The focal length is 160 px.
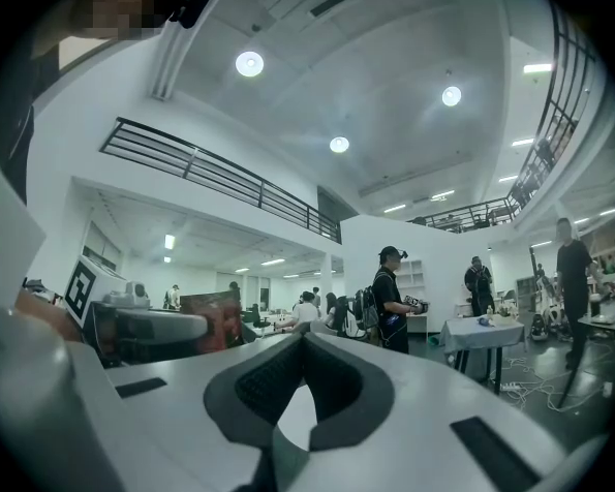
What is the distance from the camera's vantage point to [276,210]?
13.291 feet

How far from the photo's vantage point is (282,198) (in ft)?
13.409

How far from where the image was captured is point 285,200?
416.1 cm

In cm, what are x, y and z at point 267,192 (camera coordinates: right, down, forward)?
(-103.9, -139.4, 389.5)

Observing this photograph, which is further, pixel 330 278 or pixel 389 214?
pixel 389 214

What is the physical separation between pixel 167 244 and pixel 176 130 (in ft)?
9.240

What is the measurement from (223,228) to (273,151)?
2.937 m

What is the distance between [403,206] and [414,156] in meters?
3.486

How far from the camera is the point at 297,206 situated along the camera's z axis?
4.460m

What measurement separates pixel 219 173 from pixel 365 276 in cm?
485.0

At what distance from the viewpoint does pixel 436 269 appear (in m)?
3.483

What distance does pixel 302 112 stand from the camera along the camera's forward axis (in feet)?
12.982

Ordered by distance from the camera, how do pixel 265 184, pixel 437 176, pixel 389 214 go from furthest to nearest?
pixel 389 214
pixel 437 176
pixel 265 184

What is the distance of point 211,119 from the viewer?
3096 millimetres

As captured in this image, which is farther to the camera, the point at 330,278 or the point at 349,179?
the point at 349,179

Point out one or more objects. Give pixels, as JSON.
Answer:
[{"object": "tea bag", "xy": [212, 319]}]

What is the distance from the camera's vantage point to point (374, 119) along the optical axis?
4325 mm

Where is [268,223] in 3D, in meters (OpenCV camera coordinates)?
(-0.880, -0.504, 3.433)
